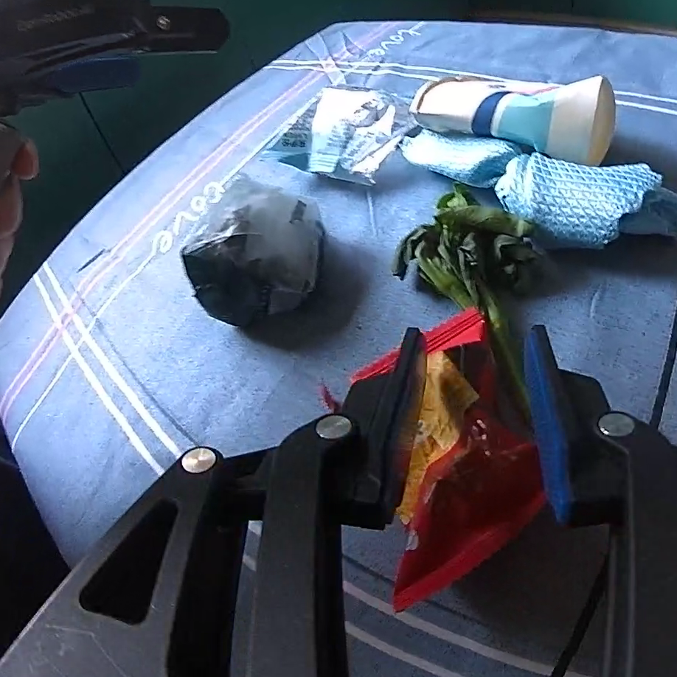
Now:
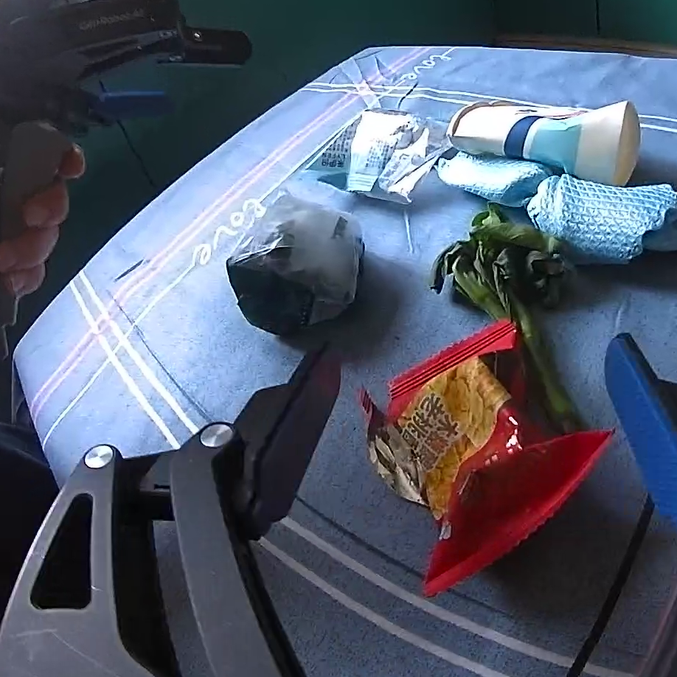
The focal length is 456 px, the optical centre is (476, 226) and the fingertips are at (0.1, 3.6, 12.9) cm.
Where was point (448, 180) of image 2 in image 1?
[413, 159]
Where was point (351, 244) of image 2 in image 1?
[310, 229]
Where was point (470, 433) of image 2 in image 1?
[436, 433]
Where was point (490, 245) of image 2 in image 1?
[455, 229]
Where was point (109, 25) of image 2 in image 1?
[53, 24]
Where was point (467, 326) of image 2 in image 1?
[432, 315]
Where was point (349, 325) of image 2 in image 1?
[310, 315]
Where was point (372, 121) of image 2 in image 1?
[334, 98]
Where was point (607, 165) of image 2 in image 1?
[580, 144]
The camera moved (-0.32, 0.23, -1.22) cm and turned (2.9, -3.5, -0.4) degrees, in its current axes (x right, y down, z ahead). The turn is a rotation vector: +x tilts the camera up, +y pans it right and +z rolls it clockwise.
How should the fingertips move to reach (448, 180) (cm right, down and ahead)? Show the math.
Match in image 1: (413, 159)
Lens distortion: small
Corrected for the turn = (413, 159) rotated by (-2.9, 3.5, 0.4) degrees = (442, 182)
Parallax in x = 442 - 448 = -6 px, too small to triangulate
Depth ≈ 25.0 cm
Right of the camera = (x - centre x) · depth / focal length = (448 - 476) · 25.0 / 456 = -1.5 cm
Down from the camera = (y - centre y) · depth / focal length = (180 - 226) · 25.0 / 456 = -2.5 cm
Offset = (right, down, depth) - fingertips = (-1.5, -2.5, 25.0) - (0.1, 3.6, 12.9) = (-1.6, -6.1, 12.1) cm
Would closing now pinch that exact spot? no
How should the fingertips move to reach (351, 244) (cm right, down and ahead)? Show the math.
Match in image 1: (310, 229)
Lens distortion: too large to triangulate
Depth ≈ 20.7 cm
Right of the camera ≈ -5.8 cm
Down from the camera ≈ 0.9 cm
Offset = (right, down, depth) - fingertips = (-5.8, 0.9, 20.7) - (0.1, 3.6, 12.9) = (-5.9, -2.7, 7.8) cm
Would closing now pinch that exact spot? no
